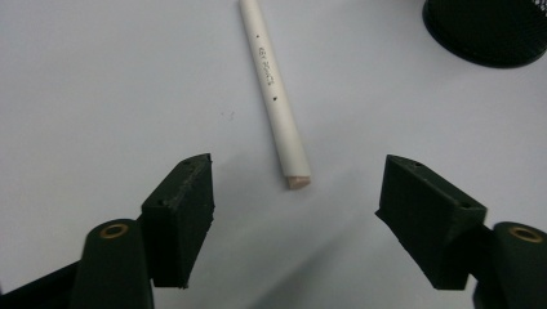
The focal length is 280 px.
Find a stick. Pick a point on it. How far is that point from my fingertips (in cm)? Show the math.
Where the fingertips would meet: pixel (297, 173), depth ≈ 11.4 cm
Stick: pixel (274, 90), depth ≈ 15.2 cm
Ahead = object depth − fingertip depth = 15.2 − 11.4 = 3.8 cm
Right of the fingertips ≈ -0.9 cm
Down from the fingertips ≈ -4.2 cm
Straight-line distance = √(ahead² + right² + down²) = √(3.8² + (-0.9)² + (-4.2)²) = 5.7 cm
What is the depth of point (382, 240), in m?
0.131
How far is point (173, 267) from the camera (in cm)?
6.9
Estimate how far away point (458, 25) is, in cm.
18.6
